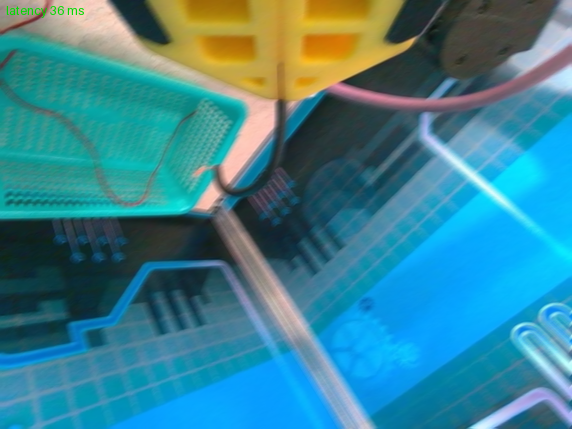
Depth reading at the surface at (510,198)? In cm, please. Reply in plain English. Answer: It's about 60.9 centimetres away.
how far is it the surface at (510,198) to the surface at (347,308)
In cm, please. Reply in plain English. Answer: approx 38.2 centimetres
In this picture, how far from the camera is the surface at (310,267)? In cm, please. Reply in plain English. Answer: Somewhere near 82.1 centimetres.
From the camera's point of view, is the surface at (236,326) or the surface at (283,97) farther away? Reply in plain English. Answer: The surface at (236,326) is deeper.
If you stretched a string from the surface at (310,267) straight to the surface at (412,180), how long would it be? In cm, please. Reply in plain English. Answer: My estimate is 29.9 centimetres.
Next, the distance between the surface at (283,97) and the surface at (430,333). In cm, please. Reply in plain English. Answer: Somewhere around 68.9 centimetres.
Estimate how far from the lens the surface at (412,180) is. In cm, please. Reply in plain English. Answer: Estimated at 70.7 centimetres.
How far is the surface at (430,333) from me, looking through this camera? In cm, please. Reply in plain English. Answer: About 66.1 centimetres from the camera.
